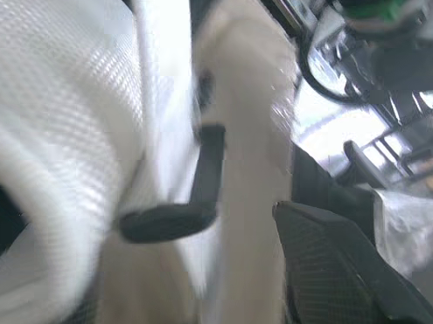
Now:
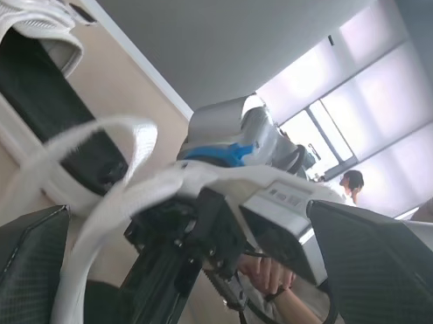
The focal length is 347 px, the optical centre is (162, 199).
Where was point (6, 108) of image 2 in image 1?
out of view
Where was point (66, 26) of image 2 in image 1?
out of view
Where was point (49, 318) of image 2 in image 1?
on the gripper
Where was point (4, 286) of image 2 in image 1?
on the gripper
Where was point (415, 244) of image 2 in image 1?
on the gripper
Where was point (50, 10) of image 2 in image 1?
out of view
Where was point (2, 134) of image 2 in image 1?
out of view
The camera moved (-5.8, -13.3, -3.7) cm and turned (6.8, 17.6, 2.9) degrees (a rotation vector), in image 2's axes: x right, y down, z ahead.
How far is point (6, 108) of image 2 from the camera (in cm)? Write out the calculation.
In image 1: out of view, so can't triangulate
Estimated depth ~ 19.9 cm
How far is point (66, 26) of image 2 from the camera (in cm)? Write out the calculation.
In image 1: out of view, so can't triangulate
Estimated depth ~ 22.1 cm
